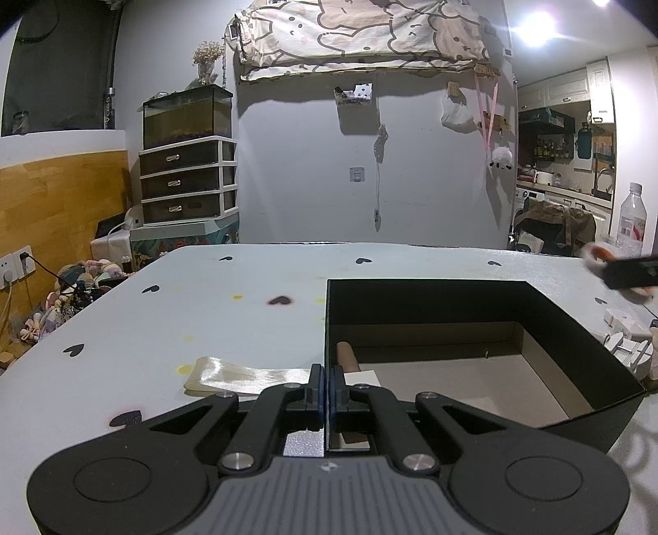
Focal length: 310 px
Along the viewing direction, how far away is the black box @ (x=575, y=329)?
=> Estimated at 18.7 cm.
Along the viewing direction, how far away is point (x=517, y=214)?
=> Estimated at 106.6 cm.
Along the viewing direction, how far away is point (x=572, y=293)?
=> Estimated at 40.0 cm.
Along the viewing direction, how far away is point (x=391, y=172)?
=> Estimated at 107.6 cm.
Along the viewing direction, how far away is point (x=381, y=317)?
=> Estimated at 27.2 cm.
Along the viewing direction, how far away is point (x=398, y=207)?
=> Estimated at 113.1 cm.
